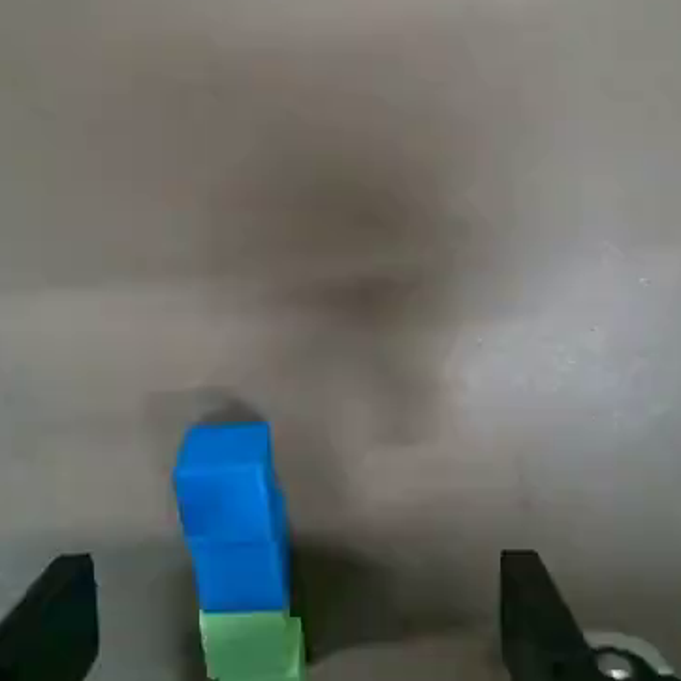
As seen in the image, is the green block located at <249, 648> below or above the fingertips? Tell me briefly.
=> The green block located at <249, 648> appears below the fingertips in the image.
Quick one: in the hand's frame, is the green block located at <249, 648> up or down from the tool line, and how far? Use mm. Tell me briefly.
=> Move the gripper 24 millimetres down.
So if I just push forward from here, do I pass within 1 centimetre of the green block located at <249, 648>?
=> No.
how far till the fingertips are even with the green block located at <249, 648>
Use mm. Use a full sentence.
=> In the pointing direction, the distance still to close between the jaws and the green block located at <249, 648> is 6 millimetres.
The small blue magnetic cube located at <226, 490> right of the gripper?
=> No.
